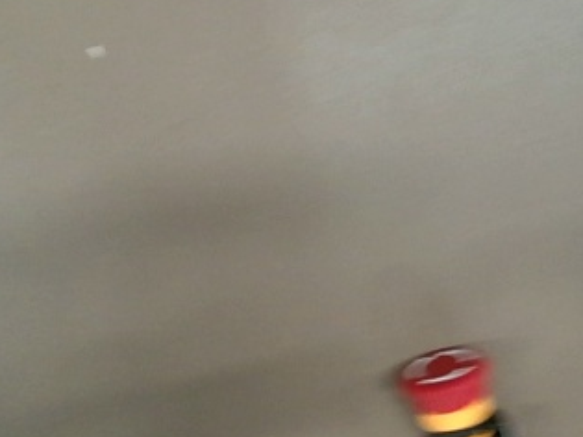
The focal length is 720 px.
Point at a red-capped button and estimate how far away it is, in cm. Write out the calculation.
Pixel: (443, 380)
Edges: (400, 383), (489, 377)
Apparent span = sqrt((489 - 400)^2 + (383 - 377)^2) = 89 px
Physical span: about 3.8 cm
Distance = focal length * physical span / apparent span = 720 * 3.8 / 89 = 30.7 cm
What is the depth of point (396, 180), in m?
0.321
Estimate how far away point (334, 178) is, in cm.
32.0
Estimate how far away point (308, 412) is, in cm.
33.4
